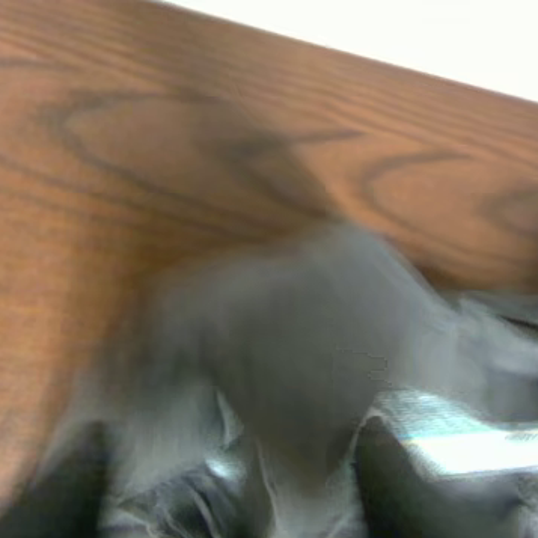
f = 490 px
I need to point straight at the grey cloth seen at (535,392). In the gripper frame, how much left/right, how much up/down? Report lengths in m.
Shift 0.191 m to the right and 0.132 m down.

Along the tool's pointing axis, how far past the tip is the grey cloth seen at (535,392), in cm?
Around 17.3 cm forward.

